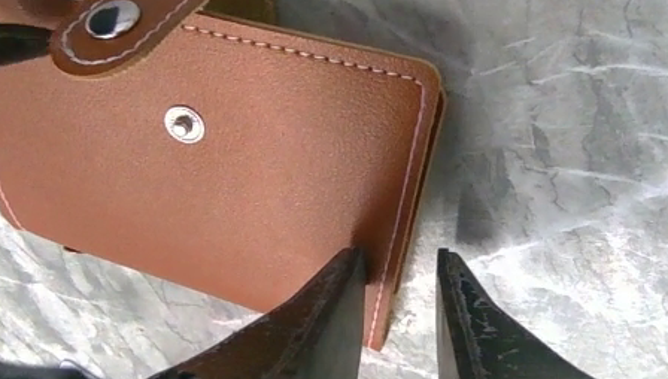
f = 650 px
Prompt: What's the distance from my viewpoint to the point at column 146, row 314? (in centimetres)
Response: 20.7 centimetres.

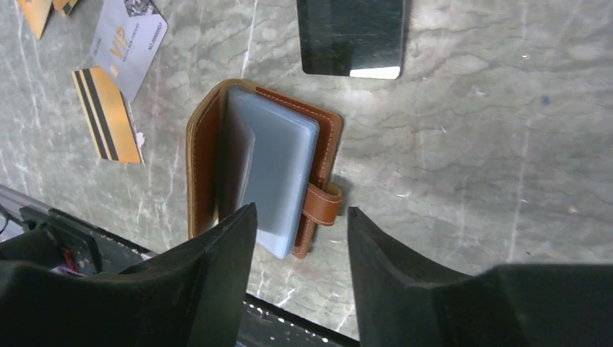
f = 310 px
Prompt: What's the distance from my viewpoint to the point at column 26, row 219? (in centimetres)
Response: 48.3 centimetres.

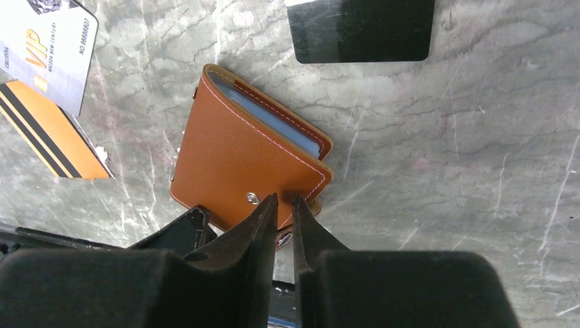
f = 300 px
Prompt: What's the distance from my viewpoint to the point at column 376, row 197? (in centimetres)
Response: 16.5 centimetres.

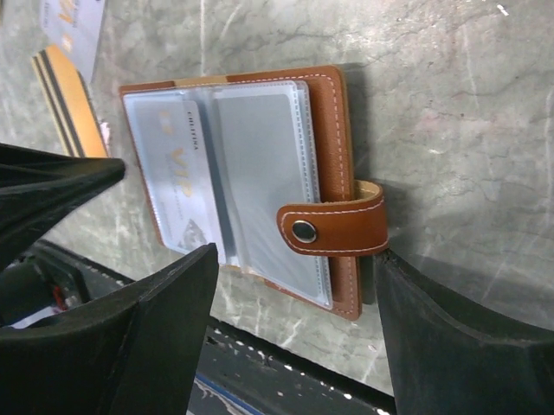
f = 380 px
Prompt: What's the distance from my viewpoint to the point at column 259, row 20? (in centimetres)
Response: 14.8 centimetres.

